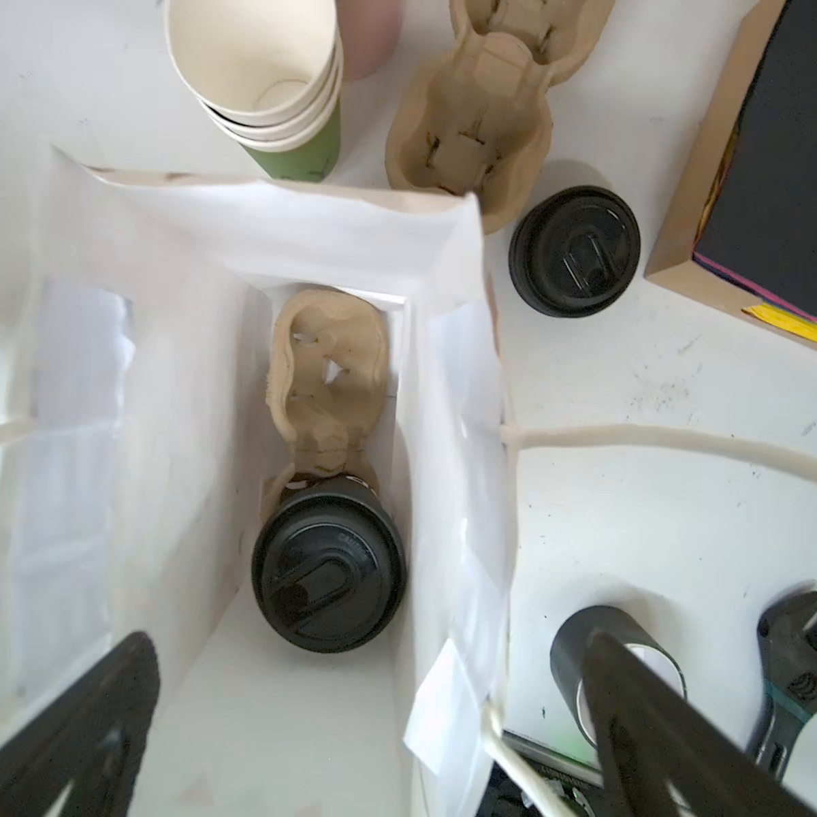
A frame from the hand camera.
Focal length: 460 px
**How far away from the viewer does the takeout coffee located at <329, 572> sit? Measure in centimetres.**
Around 25.3 centimetres.

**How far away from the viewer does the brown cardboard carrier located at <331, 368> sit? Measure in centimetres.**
Around 32.7 centimetres.

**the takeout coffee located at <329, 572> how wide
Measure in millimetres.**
It measures about 83 millimetres.

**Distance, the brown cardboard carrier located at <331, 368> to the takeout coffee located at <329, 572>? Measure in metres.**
0.133 metres or so.

